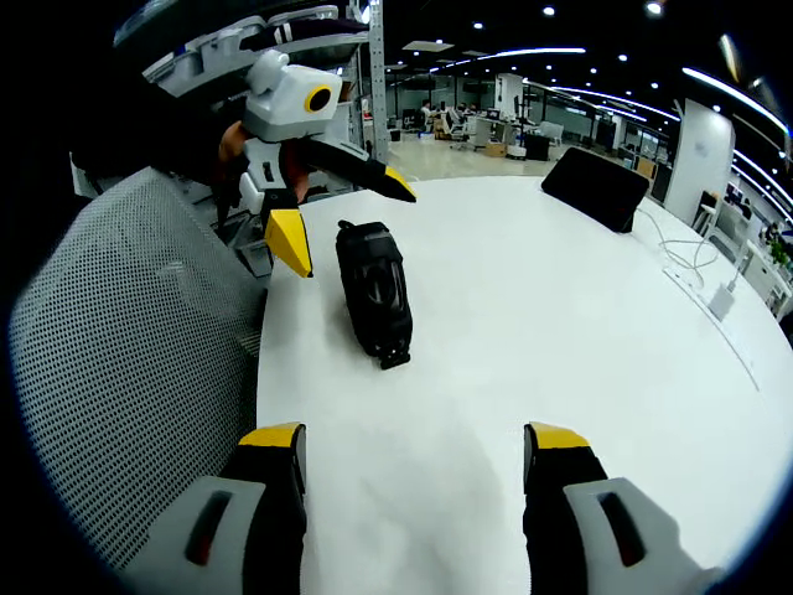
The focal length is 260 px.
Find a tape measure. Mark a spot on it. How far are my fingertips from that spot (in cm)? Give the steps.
Where the fingertips would meet: pixel (414, 425), depth ≈ 12.5 cm
Tape measure: pixel (374, 290), depth ≈ 17.9 cm
Forward = object depth − fingertip depth = 17.9 − 12.5 = 5.4 cm
Right of the fingertips ≈ -2.6 cm
Down from the fingertips ≈ -7.1 cm
Distance = √(forward² + right² + down²) = √(5.4² + (-2.6)² + (-7.1)²) = 9.3 cm
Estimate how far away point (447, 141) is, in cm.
453.9
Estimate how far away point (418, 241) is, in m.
0.34
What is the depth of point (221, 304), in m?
0.21
